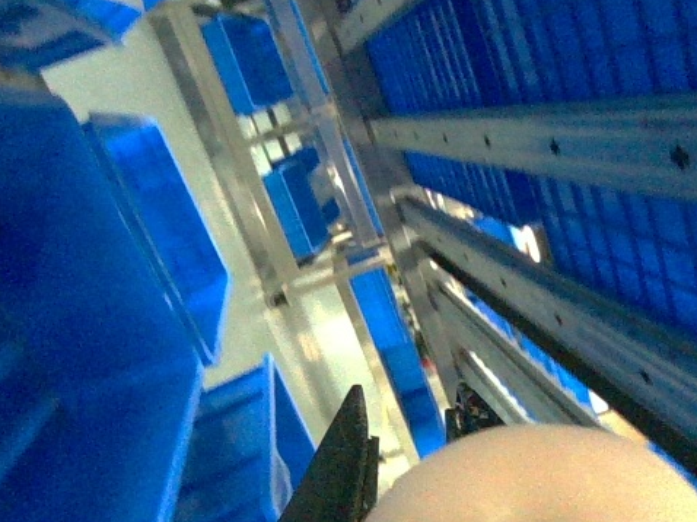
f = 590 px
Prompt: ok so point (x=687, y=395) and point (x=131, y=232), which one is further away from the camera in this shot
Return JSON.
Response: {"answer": "point (x=131, y=232)"}

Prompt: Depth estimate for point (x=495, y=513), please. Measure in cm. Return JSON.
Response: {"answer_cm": 7.0}

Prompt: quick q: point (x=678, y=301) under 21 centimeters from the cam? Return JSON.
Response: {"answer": false}

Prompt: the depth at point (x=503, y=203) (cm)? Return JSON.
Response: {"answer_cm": 56.8}

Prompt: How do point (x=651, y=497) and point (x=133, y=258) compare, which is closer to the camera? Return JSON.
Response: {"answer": "point (x=651, y=497)"}

